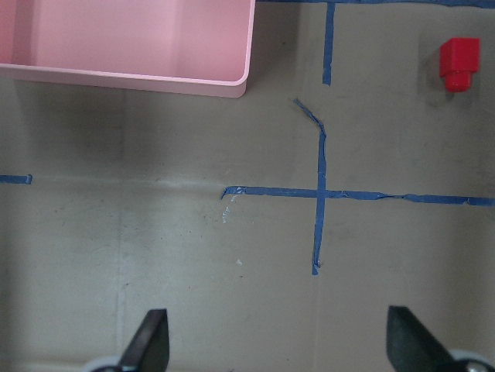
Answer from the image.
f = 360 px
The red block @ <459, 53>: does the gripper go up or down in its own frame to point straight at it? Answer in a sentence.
To aim directly at the red block @ <459, 53>, the end effector must shift, in its own frame, up.
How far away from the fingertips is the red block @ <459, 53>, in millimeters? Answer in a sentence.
The straight-line distance between the gripper tips and the red block @ <459, 53> is 391 mm.
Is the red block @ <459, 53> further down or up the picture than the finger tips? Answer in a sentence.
The red block @ <459, 53> is further up in the picture.
